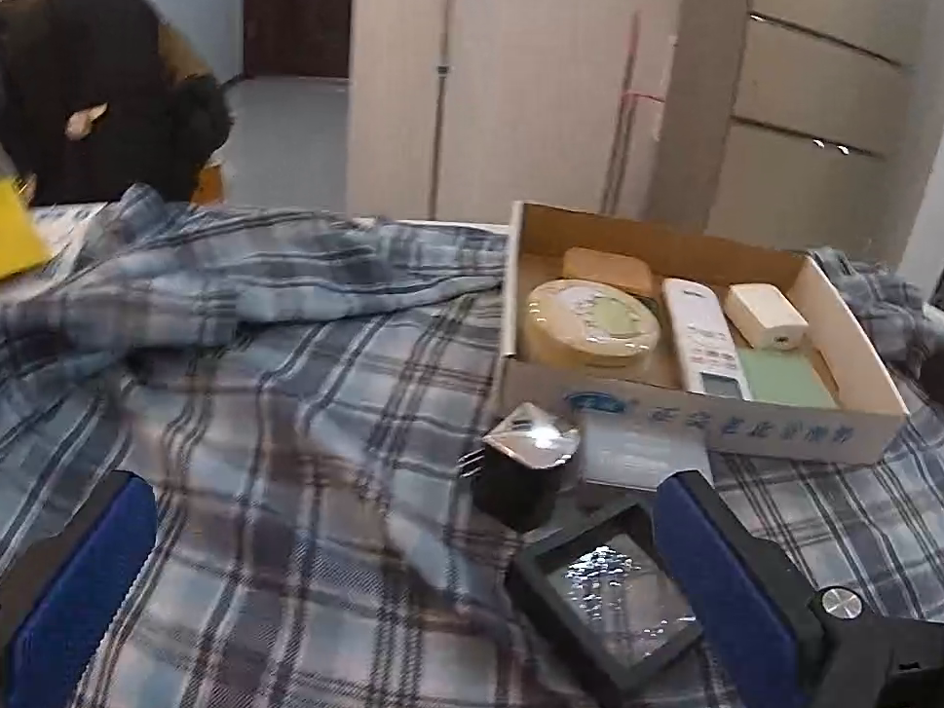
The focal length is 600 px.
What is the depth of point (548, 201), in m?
1.79
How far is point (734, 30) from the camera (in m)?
1.13
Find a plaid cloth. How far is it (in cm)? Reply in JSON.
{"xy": [262, 424], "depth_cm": 26.6}
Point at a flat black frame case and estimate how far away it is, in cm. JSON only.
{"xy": [608, 584], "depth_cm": 20.9}
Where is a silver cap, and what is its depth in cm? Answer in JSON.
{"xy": [536, 434], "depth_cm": 22.7}
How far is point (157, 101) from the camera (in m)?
1.27
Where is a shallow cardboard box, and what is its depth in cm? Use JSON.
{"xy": [856, 355], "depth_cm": 30.3}
